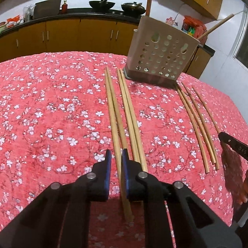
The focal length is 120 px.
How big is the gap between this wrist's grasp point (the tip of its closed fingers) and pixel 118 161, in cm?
0.8

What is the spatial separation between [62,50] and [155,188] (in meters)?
1.475

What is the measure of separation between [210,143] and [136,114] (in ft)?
0.547

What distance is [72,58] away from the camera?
0.850 feet

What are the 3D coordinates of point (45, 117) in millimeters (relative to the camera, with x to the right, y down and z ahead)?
(-112, -10, 139)

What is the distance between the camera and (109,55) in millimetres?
309

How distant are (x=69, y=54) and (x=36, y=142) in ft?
0.916

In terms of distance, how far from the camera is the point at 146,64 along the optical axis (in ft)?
0.724

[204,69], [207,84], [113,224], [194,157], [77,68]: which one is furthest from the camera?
[204,69]

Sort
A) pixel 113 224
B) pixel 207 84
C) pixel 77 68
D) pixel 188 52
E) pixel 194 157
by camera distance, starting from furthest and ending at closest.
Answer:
pixel 207 84
pixel 77 68
pixel 188 52
pixel 194 157
pixel 113 224

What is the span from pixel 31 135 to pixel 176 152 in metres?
0.205

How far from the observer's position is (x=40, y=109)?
0.473 feet

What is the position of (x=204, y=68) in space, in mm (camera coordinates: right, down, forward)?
(1401, -948, 1492)

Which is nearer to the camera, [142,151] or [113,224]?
[113,224]

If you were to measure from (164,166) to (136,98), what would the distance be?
12.8 centimetres

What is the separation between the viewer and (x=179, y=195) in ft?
0.179

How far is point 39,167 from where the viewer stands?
100 mm

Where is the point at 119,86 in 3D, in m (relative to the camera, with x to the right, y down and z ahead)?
(-0.009, -0.072, 0.221)

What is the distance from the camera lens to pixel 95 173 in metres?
0.074

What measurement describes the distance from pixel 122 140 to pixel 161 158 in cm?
5.8

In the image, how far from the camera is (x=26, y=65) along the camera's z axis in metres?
0.208

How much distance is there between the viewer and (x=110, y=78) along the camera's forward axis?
0.755ft

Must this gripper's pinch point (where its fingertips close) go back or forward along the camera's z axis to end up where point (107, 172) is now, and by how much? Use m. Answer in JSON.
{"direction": "back", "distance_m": 0.054}

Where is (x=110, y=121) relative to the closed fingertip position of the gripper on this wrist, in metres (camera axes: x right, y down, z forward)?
(-0.011, -0.039, 0.034)

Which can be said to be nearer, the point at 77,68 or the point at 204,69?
the point at 77,68

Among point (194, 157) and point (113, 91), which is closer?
point (194, 157)

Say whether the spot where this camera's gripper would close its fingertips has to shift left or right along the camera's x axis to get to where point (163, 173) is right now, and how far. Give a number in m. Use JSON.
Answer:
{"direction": "right", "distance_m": 0.059}
